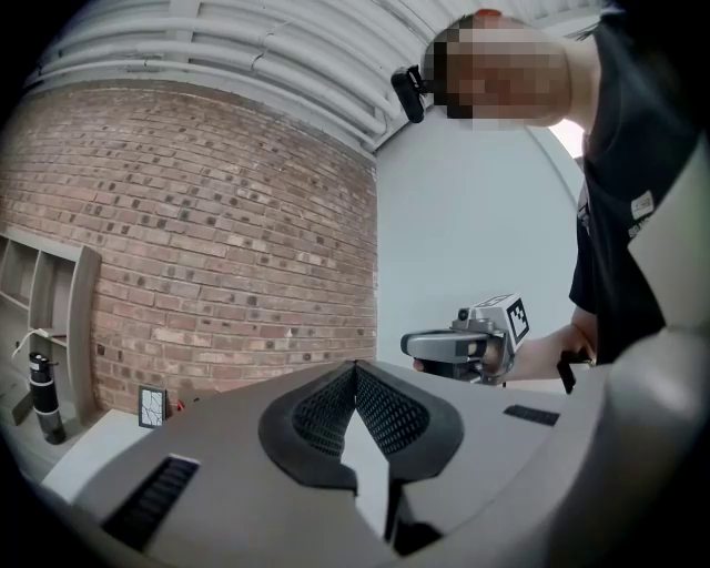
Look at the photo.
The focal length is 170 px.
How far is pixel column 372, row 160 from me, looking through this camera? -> It's about 1.279m away.
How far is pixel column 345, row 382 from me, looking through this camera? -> It's about 0.094m away.
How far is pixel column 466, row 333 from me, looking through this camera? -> It's about 0.191m away.
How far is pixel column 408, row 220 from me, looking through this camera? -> It's about 0.982m away.
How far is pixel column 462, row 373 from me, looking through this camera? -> It's about 0.201m away.
